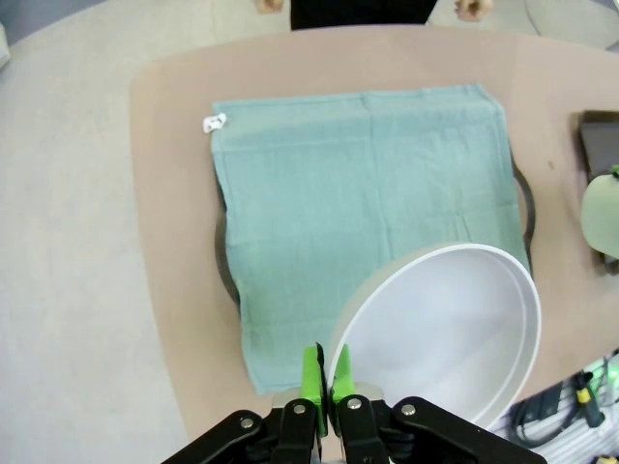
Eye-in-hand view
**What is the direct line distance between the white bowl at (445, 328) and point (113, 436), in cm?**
around 132.7 centimetres

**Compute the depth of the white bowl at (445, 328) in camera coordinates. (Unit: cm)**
around 16.1 centimetres

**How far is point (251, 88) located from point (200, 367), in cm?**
around 36.2 centimetres

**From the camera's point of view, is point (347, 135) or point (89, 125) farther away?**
point (89, 125)

